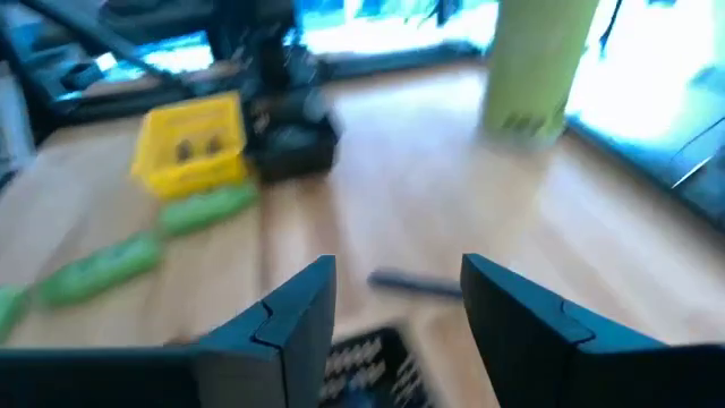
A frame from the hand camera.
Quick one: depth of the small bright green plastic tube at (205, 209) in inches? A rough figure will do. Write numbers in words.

Fifteen inches.

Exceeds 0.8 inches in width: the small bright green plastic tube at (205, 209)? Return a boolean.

True

